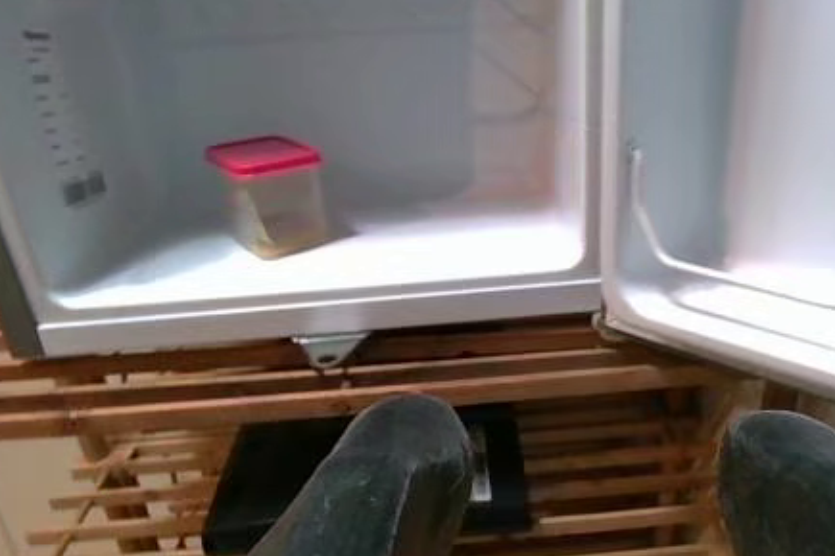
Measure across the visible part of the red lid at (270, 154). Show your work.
Real size ~ 6.8 cm
Endpoints: (214, 163), (313, 149)
Apparent size = sqrt((313 - 214)**2 + (163 - 149)**2) = 100 px
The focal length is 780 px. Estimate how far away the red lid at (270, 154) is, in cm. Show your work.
Distance from the camera = focal length * real size / apparent size = 780 * 6.8 / 100 = 53.0 cm
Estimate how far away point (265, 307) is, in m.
0.507
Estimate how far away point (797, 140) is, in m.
0.360
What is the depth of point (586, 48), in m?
0.438
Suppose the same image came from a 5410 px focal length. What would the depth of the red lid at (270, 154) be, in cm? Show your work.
Distance from the camera = focal length * real size / apparent size = 5410 * 6.8 / 100 = 367.9 cm
